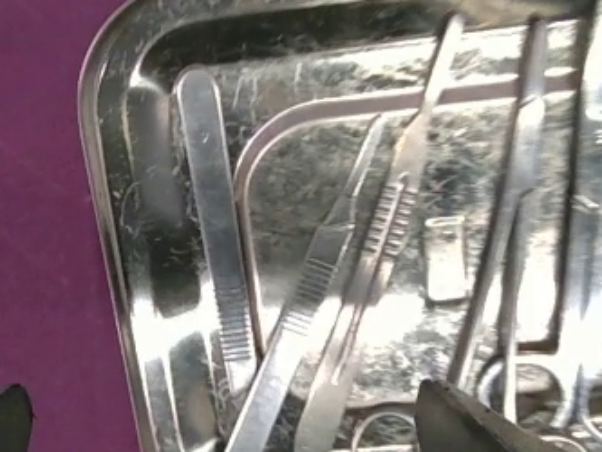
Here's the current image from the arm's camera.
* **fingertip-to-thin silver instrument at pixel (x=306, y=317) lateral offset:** Right 21 millimetres
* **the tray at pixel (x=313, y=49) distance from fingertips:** 94 millimetres
